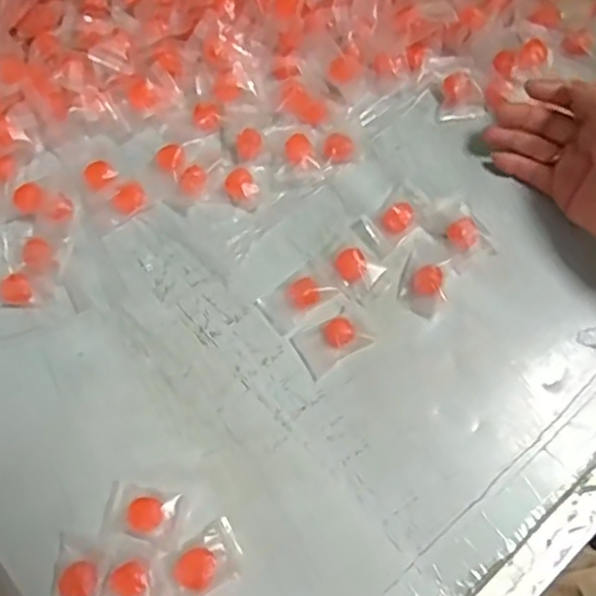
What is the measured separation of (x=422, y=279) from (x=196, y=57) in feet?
0.793

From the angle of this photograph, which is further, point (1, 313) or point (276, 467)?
point (1, 313)

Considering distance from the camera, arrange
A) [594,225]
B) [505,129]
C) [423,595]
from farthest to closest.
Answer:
[505,129] > [594,225] > [423,595]

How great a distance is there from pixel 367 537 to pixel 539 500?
10.7cm

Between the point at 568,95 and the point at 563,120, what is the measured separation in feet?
0.053

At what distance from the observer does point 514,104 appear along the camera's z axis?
42.8cm

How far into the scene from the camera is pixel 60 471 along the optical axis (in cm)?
37.8

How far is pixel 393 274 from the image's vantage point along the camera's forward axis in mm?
412

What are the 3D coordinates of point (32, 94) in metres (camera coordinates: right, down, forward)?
(-0.195, -0.150, 0.436)

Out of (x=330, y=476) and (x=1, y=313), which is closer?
(x=330, y=476)

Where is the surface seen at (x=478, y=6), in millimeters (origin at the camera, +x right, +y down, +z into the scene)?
(139, -224, 458)

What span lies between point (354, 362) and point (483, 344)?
87 mm

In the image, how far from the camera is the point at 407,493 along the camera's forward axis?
0.369 metres

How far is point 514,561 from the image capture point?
1.144 feet

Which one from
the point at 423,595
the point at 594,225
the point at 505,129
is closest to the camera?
the point at 423,595

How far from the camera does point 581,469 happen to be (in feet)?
1.196

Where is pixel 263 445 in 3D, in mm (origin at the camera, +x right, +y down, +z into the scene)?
(-22, 95, 381)

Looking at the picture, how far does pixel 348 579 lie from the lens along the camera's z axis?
353 millimetres

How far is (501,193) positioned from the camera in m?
0.429

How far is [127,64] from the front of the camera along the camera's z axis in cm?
45.7

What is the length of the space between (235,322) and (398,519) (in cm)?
16.5

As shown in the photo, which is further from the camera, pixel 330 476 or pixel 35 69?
pixel 35 69

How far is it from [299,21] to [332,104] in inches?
2.60
